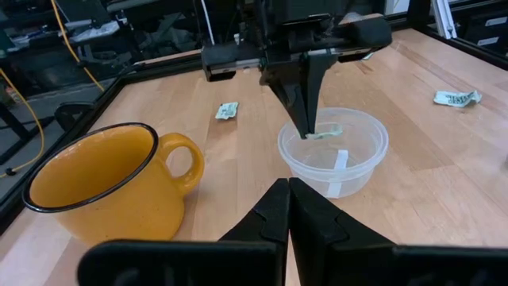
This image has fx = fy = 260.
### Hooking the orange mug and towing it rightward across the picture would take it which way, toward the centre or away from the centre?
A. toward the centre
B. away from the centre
A

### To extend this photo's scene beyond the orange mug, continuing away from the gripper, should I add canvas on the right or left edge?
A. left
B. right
A

